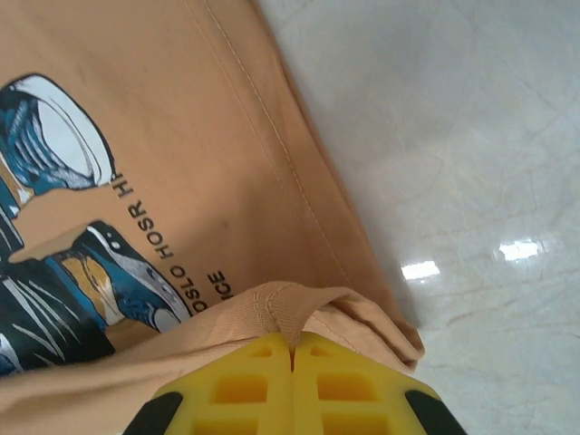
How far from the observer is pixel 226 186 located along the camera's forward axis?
13.8 centimetres

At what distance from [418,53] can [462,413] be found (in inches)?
6.06

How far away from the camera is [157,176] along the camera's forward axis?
14.3 centimetres

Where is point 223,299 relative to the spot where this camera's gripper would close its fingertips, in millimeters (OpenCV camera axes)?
(-30, 1, 68)

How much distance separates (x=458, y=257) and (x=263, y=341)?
0.274 feet

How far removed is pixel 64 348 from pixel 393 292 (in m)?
0.186

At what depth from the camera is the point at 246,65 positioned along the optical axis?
11.8 cm

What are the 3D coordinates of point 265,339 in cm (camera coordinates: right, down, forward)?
(-0.5, 2.9, 8.5)

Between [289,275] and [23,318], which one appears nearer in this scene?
[289,275]

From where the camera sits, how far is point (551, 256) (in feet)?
0.400

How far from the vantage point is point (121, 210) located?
153mm

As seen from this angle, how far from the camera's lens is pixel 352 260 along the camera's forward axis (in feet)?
0.449

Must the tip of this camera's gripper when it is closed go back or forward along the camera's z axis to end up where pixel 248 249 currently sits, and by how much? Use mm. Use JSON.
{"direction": "forward", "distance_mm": 55}

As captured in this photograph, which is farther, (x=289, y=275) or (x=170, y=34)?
(x=289, y=275)

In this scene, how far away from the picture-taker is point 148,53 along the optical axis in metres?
0.123

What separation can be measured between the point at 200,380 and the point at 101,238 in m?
0.119

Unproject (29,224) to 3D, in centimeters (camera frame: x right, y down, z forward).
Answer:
(-12.2, 0.3, 16.7)

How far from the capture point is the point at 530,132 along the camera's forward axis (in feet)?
0.355

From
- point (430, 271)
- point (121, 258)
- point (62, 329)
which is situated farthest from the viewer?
point (62, 329)

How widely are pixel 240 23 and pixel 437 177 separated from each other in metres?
0.082

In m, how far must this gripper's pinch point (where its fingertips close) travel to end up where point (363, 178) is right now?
0.065

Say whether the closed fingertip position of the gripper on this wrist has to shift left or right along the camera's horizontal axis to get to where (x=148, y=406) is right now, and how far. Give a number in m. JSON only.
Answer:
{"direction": "left", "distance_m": 0.025}

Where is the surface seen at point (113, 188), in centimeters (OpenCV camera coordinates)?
(-7.3, -1.3, 14.9)

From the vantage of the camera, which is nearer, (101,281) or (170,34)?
(170,34)

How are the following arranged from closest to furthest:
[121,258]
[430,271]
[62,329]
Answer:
[430,271] < [121,258] < [62,329]

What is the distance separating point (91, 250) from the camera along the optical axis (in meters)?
0.167

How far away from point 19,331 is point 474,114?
0.252 m
